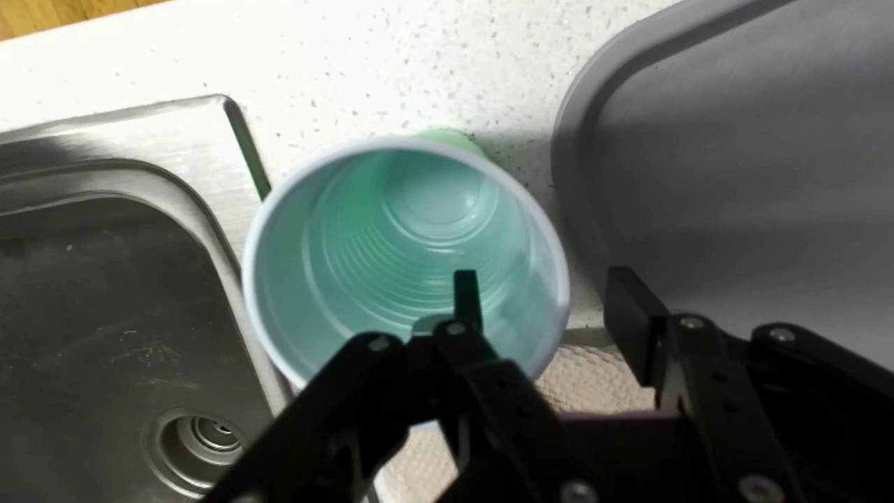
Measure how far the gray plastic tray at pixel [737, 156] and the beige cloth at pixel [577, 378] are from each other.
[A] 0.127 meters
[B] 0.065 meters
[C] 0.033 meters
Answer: [A]
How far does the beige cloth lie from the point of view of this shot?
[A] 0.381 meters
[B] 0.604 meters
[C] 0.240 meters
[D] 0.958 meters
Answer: [C]
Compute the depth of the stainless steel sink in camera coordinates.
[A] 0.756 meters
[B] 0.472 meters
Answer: [B]
